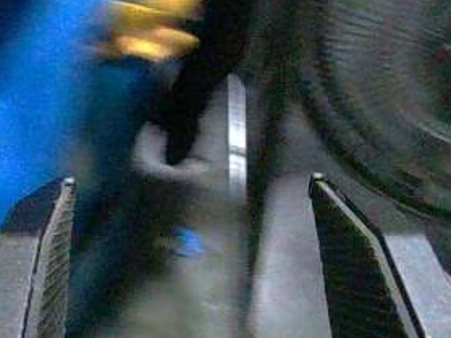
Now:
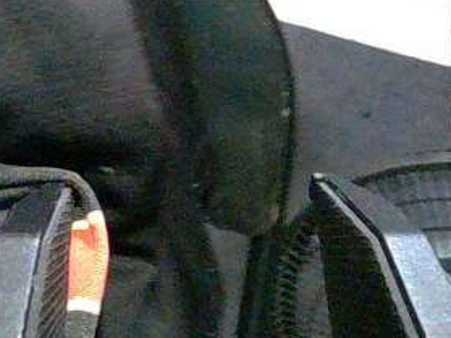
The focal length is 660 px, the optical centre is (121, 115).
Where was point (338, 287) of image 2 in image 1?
on the gripper
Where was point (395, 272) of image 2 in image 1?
on the gripper
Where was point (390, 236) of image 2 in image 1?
on the gripper
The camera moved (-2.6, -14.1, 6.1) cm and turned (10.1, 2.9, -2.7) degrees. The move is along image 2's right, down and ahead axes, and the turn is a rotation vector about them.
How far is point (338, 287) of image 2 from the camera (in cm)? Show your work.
Match in image 1: it moves with the camera, so can't triangulate
Depth ≈ 9.9 cm
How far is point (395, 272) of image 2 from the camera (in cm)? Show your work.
Match in image 1: it moves with the camera, so can't triangulate
Depth ≈ 8.1 cm
